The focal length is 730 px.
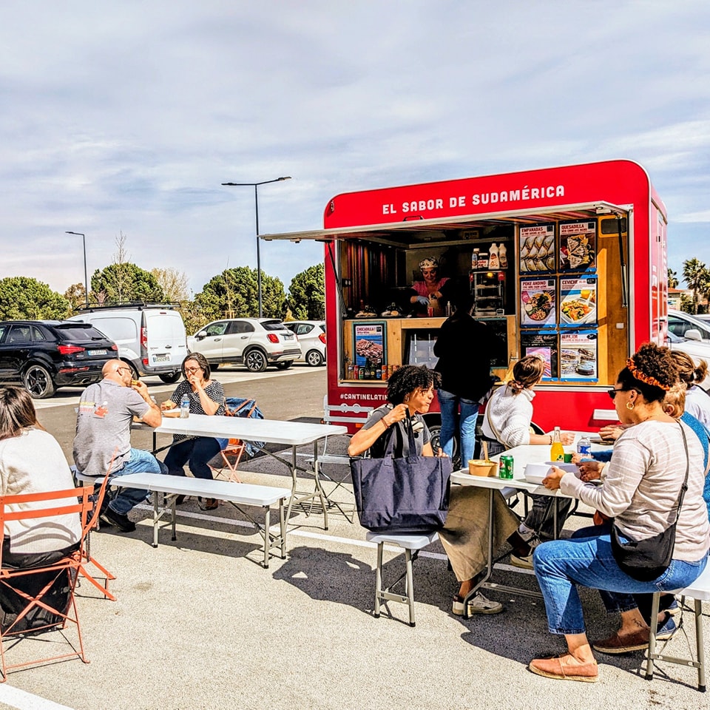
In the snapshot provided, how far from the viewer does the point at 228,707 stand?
3117 mm

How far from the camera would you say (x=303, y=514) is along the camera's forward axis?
6.15m

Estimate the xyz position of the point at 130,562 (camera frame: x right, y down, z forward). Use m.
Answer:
(-1.53, 1.41, 4.98)

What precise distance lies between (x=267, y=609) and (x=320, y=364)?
18.4 metres

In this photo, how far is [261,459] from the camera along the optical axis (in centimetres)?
834

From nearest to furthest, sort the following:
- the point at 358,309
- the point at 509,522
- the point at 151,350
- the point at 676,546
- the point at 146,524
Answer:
the point at 676,546 < the point at 509,522 < the point at 146,524 < the point at 358,309 < the point at 151,350

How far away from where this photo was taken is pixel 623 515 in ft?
10.6

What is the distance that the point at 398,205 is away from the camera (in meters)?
7.35

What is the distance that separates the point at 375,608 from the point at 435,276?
4931 millimetres

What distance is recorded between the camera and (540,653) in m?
3.59

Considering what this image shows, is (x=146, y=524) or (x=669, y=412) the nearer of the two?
(x=669, y=412)

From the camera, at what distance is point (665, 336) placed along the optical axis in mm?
7352

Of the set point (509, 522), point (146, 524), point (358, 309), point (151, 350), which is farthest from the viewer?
point (151, 350)

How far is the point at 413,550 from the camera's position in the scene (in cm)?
426

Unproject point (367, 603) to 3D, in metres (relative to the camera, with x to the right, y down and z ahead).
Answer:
(0.07, 1.44, 4.24)

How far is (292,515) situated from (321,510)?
0.28m

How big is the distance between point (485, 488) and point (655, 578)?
116cm

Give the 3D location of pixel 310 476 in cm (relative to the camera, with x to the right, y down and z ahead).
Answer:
(-45, 123, 743)

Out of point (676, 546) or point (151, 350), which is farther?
point (151, 350)

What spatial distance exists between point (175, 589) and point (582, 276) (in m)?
4.21

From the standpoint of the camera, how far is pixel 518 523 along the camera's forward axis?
419 cm

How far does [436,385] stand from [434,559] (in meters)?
1.36

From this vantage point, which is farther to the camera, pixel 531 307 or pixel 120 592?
pixel 531 307
